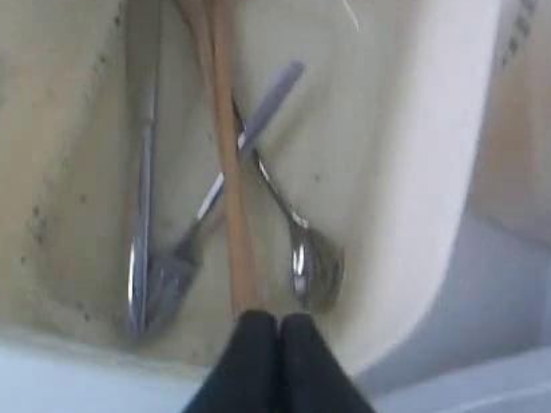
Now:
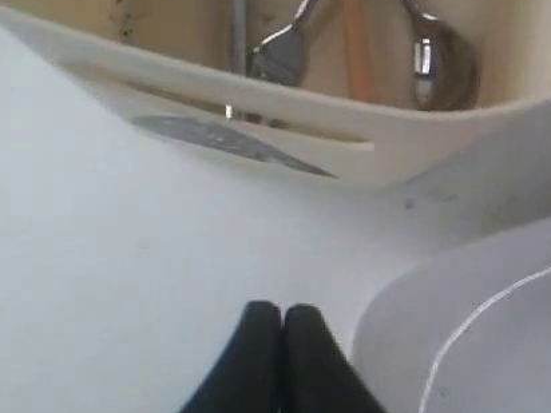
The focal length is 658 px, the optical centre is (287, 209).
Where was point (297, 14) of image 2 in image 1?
[194, 219]
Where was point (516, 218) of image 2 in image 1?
[384, 391]
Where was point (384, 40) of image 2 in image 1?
[268, 240]
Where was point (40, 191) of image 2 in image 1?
out of view
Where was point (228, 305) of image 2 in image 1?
out of view
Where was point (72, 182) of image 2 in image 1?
out of view
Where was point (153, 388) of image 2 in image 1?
out of view
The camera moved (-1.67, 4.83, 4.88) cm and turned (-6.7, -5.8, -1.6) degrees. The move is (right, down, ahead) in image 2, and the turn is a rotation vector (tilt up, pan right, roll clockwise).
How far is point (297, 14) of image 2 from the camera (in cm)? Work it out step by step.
In image 1: (194, 219)
Lens distortion: small
Corrected for the turn = (194, 219) rotated by (6.7, 5.8, 1.6) degrees = (262, 140)
Shift in y = 140 − 14 = 126 px
Pixels from centre = 140 − 209 = -69 px
Depth = (focal length × move down − pixels from centre × move ahead) / shift = (658 × 4.83 − (-69) × 4.88) / 126 = (3178.14 − (-336.72)) / 126 = 3514.86 / 126 = 27.9 cm
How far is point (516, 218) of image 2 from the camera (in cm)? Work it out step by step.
In image 1: (384, 391)
Lens distortion: small
Corrected for the turn = (384, 391) rotated by (6.7, 5.8, 1.6) degrees = (446, 317)
Shift in y = 317 − 218 = 99 px
Pixels from centre = 317 − 209 = 108 px
Depth = (focal length × move down − pixels from centre × move ahead) / shift = (658 × 4.83 − 108 × 4.88) / 99 = (3178.14 − 527.04) / 99 = 2651.1 / 99 = 26.8 cm
